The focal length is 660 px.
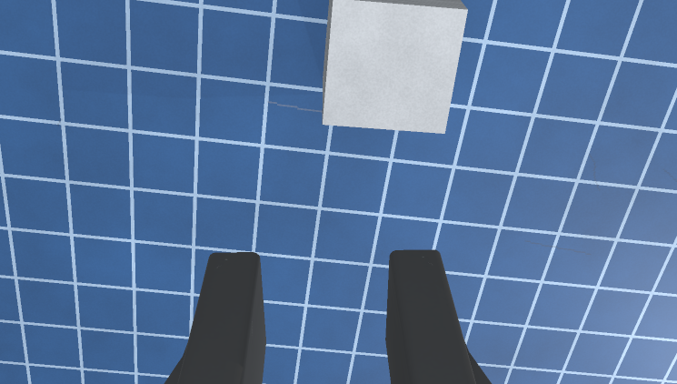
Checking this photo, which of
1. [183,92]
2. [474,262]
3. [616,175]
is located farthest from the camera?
[474,262]

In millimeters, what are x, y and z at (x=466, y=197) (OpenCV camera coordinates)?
(61, 2, 313)

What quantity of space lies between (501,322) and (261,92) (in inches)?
6.96

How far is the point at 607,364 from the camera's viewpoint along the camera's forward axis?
1.203 feet

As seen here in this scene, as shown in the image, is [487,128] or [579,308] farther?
[579,308]

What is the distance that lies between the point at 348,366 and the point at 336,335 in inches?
0.92

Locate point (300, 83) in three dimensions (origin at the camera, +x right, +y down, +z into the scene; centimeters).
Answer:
(-1.6, -4.7, 28.4)

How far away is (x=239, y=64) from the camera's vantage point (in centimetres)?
27.9

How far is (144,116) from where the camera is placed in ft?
0.950

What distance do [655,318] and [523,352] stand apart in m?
0.071

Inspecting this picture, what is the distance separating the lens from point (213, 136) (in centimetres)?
29.5

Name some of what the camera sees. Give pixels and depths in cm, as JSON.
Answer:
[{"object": "block", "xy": [392, 54], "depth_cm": 23.1}]

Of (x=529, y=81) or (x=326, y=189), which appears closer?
(x=529, y=81)

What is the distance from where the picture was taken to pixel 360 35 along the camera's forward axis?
22.8 centimetres

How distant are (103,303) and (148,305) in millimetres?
23

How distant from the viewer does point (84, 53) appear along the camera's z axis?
0.275 metres

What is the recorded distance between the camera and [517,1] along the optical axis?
26.9 centimetres

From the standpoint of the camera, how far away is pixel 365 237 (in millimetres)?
323
